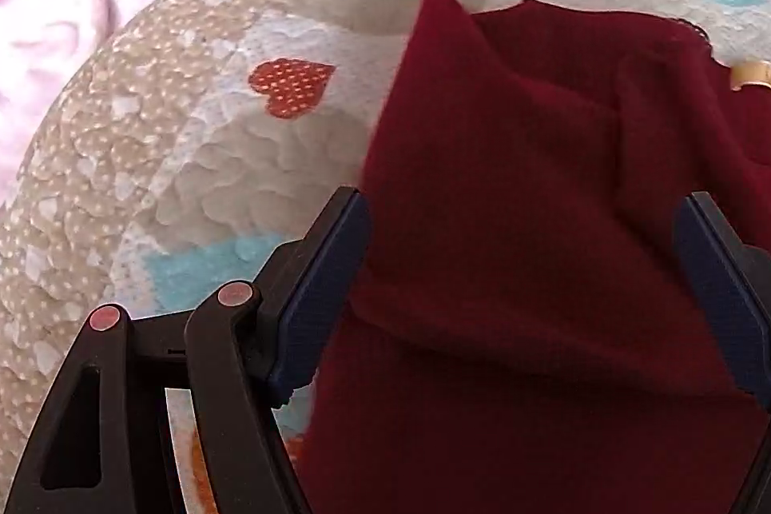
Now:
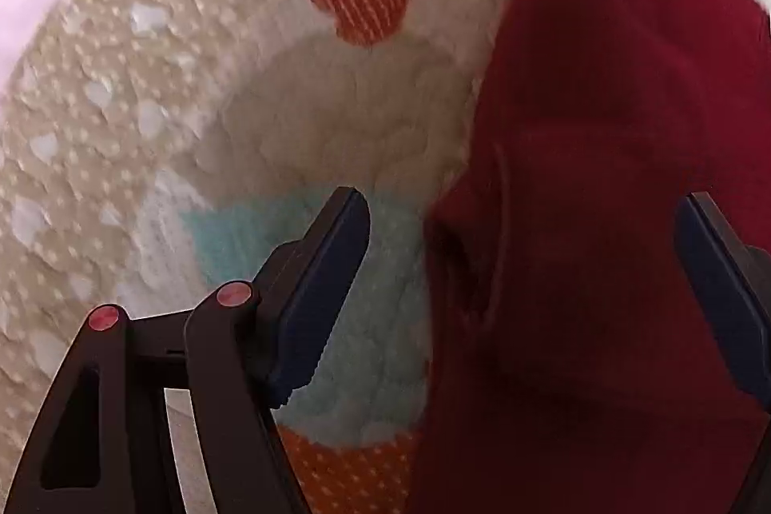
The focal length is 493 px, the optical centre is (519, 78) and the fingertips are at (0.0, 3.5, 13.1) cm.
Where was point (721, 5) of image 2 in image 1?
[637, 39]
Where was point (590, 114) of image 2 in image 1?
[457, 164]
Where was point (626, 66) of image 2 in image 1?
[497, 116]
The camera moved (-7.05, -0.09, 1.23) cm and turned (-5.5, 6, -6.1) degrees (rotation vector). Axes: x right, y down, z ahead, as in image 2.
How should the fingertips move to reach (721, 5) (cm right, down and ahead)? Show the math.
Match in image 1: (637, 39)
Lens distortion: too large to triangulate
Depth by eye ≈ 25.9 cm
Right of the camera ≈ 11.4 cm
Down from the camera ≈ -4.1 cm
Offset = (right, down, depth) − fingertips = (11.4, -4.1, 25.9) − (0.0, 3.5, 13.1) = (11.4, -7.6, 12.8) cm
Would closing now pinch that exact spot? no
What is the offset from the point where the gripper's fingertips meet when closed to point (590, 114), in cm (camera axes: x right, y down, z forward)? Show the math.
Match in image 1: (457, 164)
Lens distortion: small
With the camera's turn undone = (457, 164) rotated by (5.5, -6, 6.1) degrees = (398, 107)
Shift in x = 398 − 590 = -192 px
Pixels from centre = 398 − 519 = -121 px
Depth = (focal length × move right − pixels from centre × move ahead) ÷ shift = (493 × (-7.05) − (-121) × 1.23) ÷ (-192) = (-3475.65 − (-148.83)) ÷ (-192) = -3326.82 ÷ (-192) = 17.3 cm
Right of the camera = (x − centre x) × depth ÷ focal length = (590 − 519) × 17.3 ÷ 493 = 2.5 cm
Down from the camera = (y − centre y) × depth ÷ focal length = (114 − 78) × 17.3 ÷ 493 = 1.3 cm
Offset = (right, down, depth) − fingertips = (2.5, 1.3, 17.3) − (0.0, 3.5, 13.1) = (2.5, -2.2, 4.2) cm
Would closing now pinch that exact spot? no
